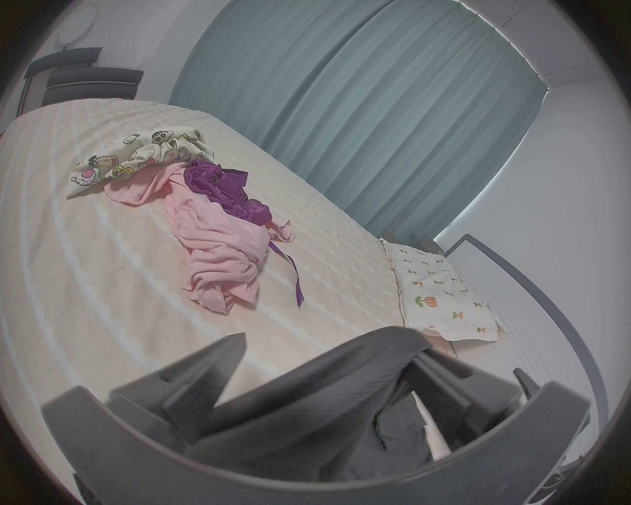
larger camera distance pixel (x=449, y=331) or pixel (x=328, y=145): pixel (x=328, y=145)
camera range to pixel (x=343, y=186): 1291 millimetres
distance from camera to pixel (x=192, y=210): 229 millimetres
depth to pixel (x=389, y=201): 1269 millimetres
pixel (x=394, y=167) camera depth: 1131 millimetres
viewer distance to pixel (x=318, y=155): 1228 millimetres
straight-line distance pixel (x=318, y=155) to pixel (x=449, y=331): 1356 millimetres
